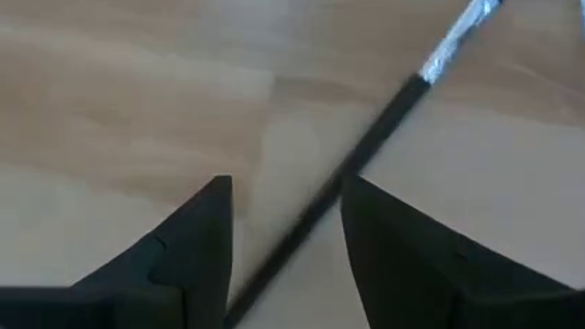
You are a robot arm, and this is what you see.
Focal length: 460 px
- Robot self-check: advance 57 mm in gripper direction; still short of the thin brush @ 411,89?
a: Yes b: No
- b
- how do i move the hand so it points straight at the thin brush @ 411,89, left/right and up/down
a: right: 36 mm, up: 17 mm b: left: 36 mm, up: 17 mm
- a
